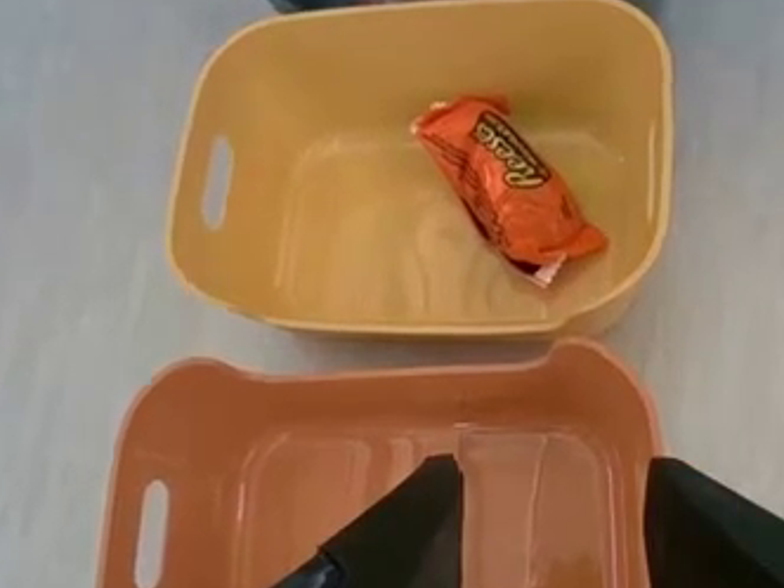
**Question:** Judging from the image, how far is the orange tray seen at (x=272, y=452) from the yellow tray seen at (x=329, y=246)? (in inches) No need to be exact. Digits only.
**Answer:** 3

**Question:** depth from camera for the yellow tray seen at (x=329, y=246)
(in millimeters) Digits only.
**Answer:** 291

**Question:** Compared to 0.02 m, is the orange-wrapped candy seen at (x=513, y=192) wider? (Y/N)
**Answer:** Y

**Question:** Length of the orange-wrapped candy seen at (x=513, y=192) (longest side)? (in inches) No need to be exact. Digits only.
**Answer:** 3

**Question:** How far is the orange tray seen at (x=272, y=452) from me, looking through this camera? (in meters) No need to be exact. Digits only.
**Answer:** 0.27

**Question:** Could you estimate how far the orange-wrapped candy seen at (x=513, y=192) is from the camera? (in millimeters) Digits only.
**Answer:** 260

